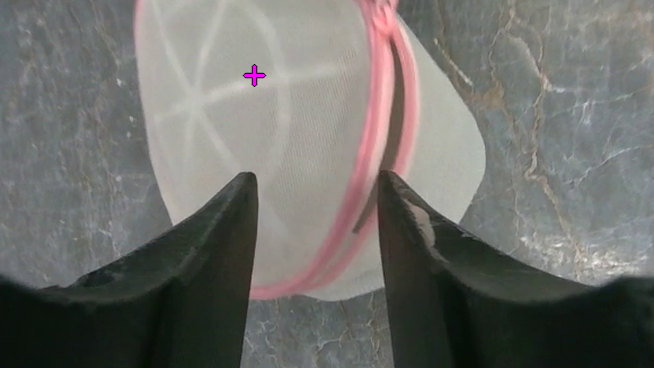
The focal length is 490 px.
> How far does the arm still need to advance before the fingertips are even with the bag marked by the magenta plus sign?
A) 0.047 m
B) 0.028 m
A
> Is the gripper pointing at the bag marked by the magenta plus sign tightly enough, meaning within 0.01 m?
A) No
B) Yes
A
